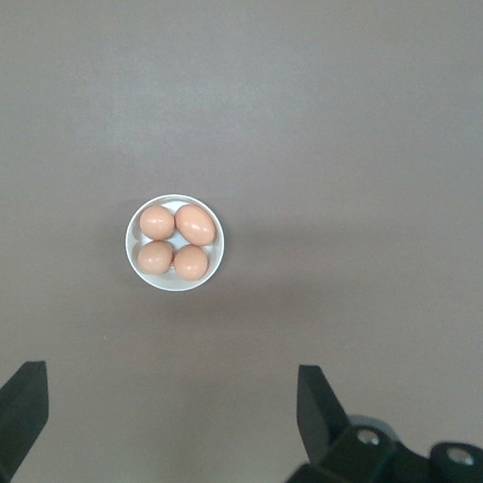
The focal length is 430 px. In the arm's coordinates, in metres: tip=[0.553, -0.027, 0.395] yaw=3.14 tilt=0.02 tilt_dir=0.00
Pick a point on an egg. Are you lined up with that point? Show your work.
Egg: pixel (193, 221)
Where the gripper would land: (199, 235)
Error right in the image ~ -0.006 m
Error up in the image ~ 0.017 m
Image right, in the arm's axes = (cos(yaw), sin(yaw)) = (cos(3.14), sin(3.14)) = (-1.000, 0.002)
Image up, in the arm's axes = (-sin(yaw), cos(yaw)) = (-0.002, -1.000)
Move = error right * image right + error up * image up = -0.006 * (-1.000, 0.002) + 0.017 * (-0.002, -1.000) = (0.006, -0.017) m
Target = tip + move = (0.553, -0.027) + (0.006, -0.017) = (0.559, -0.044) m
Length of the move = sqrt(0.006**2 + (-0.017)**2) = 0.018 m
Lined up (within 0.02 m)? 0.018 < 0.02, so yes
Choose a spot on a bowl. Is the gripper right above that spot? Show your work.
Bowl: pixel (169, 281)
Where the gripper would land: (199, 235)
Error right in the image ~ -0.038 m
Error up in the image ~ -0.059 m
Image right, in the arm's axes = (cos(yaw), sin(yaw)) = (cos(3.14), sin(3.14)) = (-1.000, 0.002)
Image up, in the arm's axes = (-sin(yaw), cos(yaw)) = (-0.002, -1.000)
Move = error right * image right + error up * image up = -0.038 * (-1.000, 0.002) + (-0.059) * (-0.002, -1.000) = (0.038, 0.059) m
Target = tip + move = (0.553, -0.027) + (0.038, 0.059) = (0.591, 0.032) m
Length of the move = sqrt(0.038**2 + 0.059**2) = 0.070 m
Lined up (within 0.02 m)? 0.070 >= 0.02, so no
